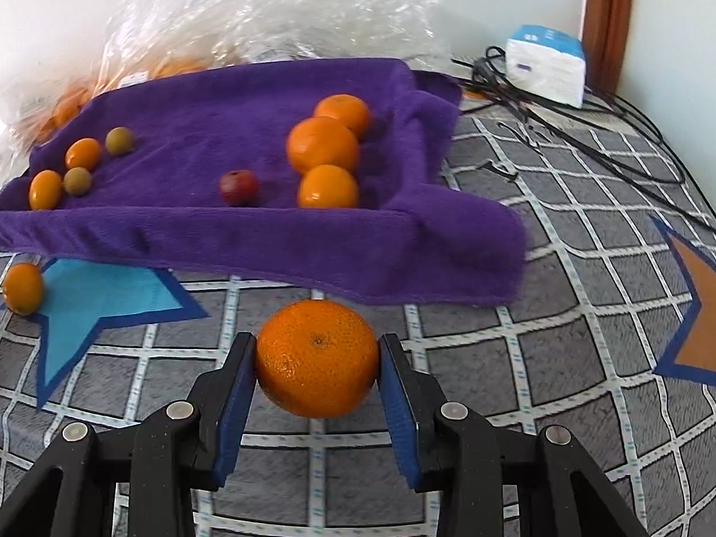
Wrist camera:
If you slide a card upward over the picture from the bottom, which of the larger orange seen at (317, 350) or the small red fruit seen at (237, 185) disappears later? Return JSON.
Answer:
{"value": "the small red fruit"}
Turn the image a quarter turn anticlockwise: which of the small red fruit seen at (237, 185) or the larger orange seen at (317, 350) is then nearer the right-hand edge? Return JSON.
Answer:
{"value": "the larger orange"}
